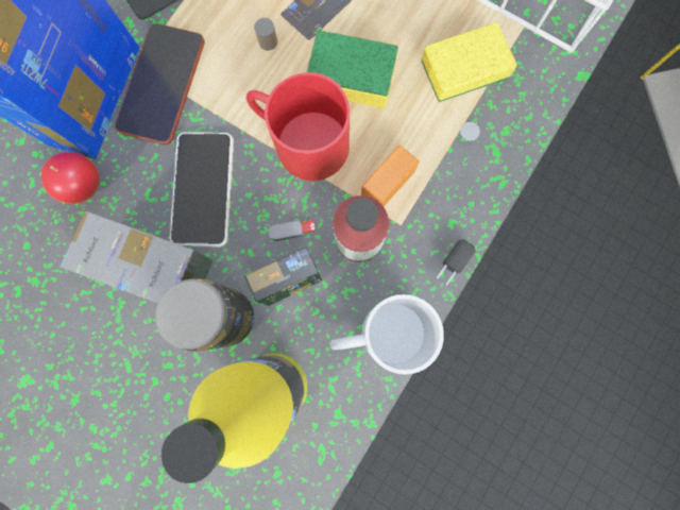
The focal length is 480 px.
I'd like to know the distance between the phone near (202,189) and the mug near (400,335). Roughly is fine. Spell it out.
two hundred ninety-one millimetres
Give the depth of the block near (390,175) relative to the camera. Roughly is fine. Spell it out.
five hundred forty-three millimetres
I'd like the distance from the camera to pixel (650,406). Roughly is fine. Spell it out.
one thousand three hundred twenty-seven millimetres
